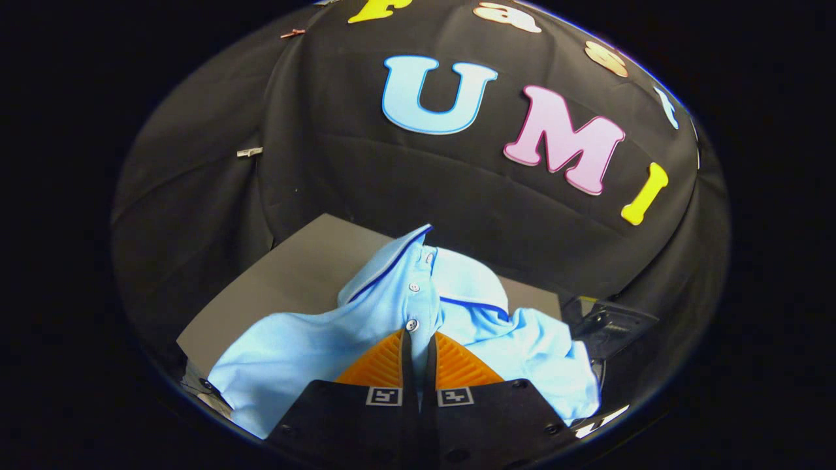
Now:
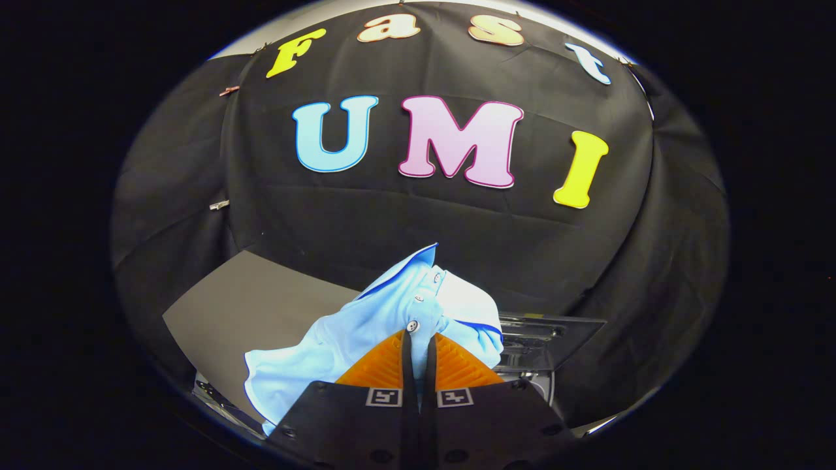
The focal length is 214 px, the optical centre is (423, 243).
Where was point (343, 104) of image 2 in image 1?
[456, 67]
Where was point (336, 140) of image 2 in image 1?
[439, 100]
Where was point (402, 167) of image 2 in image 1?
[508, 149]
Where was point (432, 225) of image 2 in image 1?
[516, 212]
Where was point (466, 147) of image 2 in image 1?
[574, 149]
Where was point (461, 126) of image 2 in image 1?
[575, 129]
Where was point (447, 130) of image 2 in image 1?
[561, 128]
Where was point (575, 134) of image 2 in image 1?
[652, 165]
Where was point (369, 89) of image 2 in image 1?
[487, 62]
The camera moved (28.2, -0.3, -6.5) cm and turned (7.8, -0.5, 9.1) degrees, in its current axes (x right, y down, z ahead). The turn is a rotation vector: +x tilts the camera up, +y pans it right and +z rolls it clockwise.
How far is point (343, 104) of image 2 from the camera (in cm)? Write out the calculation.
In image 1: (456, 67)
Lens distortion: too large to triangulate
Depth by eye: about 53.3 cm
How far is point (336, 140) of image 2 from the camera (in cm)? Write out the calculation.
In image 1: (439, 100)
Lens distortion: too large to triangulate
Depth by eye: about 60.9 cm
